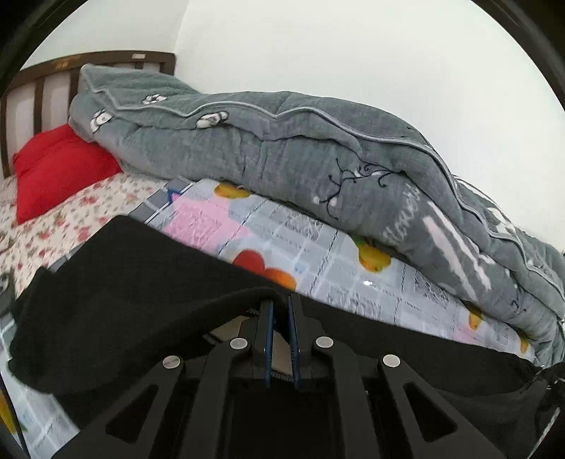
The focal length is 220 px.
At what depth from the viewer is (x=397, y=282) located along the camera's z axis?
0.274m

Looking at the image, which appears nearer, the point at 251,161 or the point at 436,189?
the point at 436,189

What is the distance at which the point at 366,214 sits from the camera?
0.948 feet

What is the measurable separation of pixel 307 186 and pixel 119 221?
0.279m

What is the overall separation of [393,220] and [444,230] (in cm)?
8.0

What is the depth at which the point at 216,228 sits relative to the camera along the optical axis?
0.285 meters

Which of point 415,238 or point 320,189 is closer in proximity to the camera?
point 415,238

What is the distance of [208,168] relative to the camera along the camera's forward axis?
0.349m

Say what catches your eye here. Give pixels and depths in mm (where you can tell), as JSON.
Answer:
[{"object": "flowered sheet", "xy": [77, 215]}, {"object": "wooden headboard", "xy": [42, 81]}, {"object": "red pillow", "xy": [57, 169]}, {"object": "thick grey quilt", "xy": [317, 148], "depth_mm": 320}]

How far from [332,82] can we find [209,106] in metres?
0.337

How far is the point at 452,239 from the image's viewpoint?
0.234 m

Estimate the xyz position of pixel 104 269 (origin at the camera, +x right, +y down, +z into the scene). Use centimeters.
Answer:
(-19.1, 2.7, 17.8)

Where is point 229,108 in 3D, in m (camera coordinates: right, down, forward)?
(-0.090, -0.238, 0.322)

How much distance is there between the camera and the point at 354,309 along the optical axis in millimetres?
245

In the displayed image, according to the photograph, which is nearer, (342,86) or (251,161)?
(251,161)

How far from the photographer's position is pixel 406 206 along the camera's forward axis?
25.8cm

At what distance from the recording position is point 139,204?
0.934ft

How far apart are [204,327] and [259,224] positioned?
20.8 centimetres
